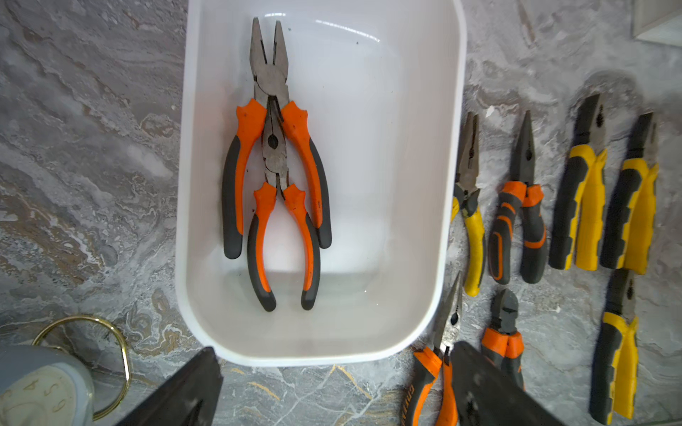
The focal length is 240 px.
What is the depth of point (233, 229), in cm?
17.3
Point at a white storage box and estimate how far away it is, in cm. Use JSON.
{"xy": [375, 80], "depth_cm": 20.7}
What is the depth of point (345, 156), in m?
0.21
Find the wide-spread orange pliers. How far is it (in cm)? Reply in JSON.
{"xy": [271, 117], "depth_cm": 18.2}
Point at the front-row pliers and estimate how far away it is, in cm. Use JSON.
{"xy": [522, 196], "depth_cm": 22.9}
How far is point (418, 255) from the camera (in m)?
0.18
